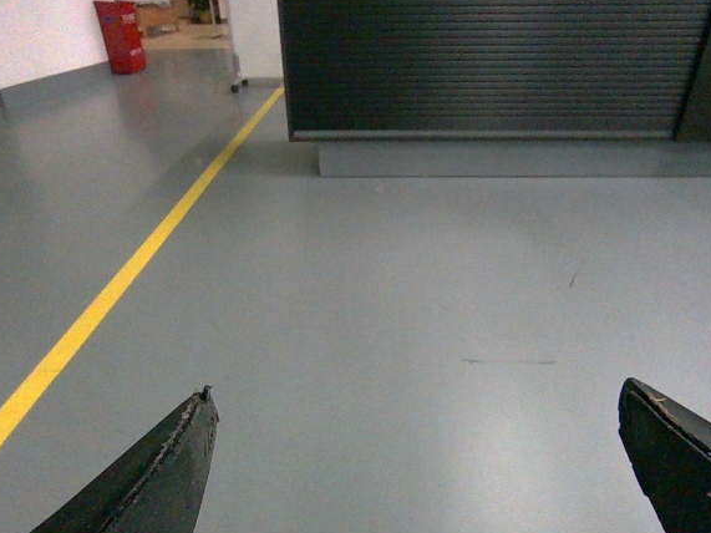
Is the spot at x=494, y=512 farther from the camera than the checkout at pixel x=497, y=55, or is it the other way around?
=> The checkout at pixel x=497, y=55.
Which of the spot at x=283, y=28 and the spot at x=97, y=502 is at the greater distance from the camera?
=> The spot at x=283, y=28.
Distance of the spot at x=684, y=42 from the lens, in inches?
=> 60.6 inches.
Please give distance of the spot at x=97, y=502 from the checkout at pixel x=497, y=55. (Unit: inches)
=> 68.0 inches.
